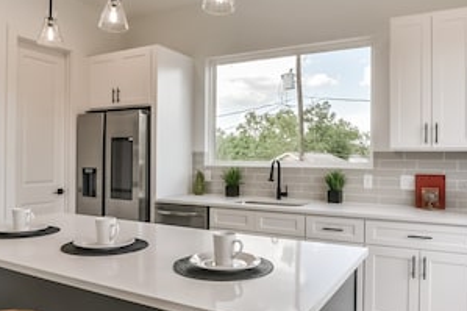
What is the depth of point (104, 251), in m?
1.807
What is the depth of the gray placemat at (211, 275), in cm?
146.1
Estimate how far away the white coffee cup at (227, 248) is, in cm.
150.1
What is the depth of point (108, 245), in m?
1.860
